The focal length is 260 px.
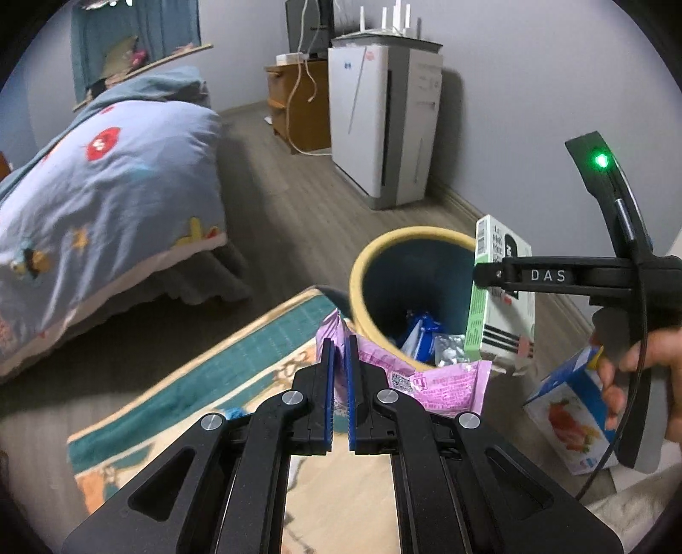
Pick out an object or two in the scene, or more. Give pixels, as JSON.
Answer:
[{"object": "crinkled pink plastic wrapper", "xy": [431, 379]}]

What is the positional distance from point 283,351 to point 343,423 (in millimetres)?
112

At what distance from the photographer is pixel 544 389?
1.296 ft

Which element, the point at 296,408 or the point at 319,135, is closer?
the point at 296,408

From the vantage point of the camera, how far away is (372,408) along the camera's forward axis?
0.245ft

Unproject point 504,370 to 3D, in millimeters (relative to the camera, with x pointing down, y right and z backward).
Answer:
(74, 136, -178)

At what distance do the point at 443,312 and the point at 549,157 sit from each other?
1.655ft

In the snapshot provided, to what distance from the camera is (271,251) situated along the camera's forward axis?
0.767m

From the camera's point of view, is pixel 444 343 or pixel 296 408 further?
pixel 444 343

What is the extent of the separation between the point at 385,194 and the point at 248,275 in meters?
0.521

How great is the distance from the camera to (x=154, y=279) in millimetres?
411

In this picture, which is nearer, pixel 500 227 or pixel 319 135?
pixel 500 227

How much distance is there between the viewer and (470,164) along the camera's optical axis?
734 mm

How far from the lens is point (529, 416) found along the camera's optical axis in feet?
1.383

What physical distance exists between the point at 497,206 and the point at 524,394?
55.9 centimetres

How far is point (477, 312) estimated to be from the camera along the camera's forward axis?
0.612 feet

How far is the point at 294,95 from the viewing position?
1002 mm

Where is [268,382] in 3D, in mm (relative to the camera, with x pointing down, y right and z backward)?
(117, -85, -283)
